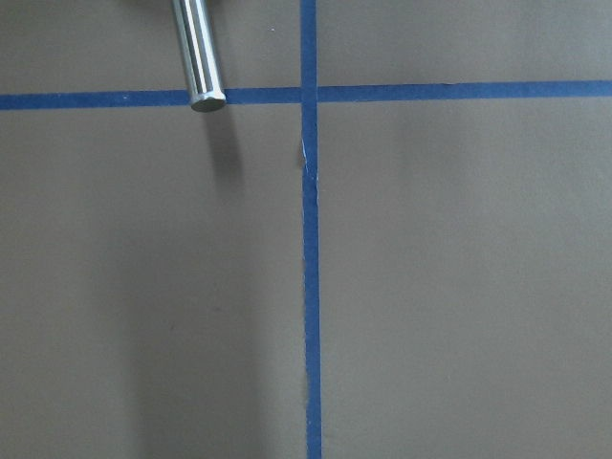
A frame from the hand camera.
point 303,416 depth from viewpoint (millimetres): 294
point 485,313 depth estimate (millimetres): 288
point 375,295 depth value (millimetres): 289
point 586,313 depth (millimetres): 286
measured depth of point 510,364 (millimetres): 289
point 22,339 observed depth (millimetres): 296
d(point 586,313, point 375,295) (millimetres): 138
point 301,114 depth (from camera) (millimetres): 283
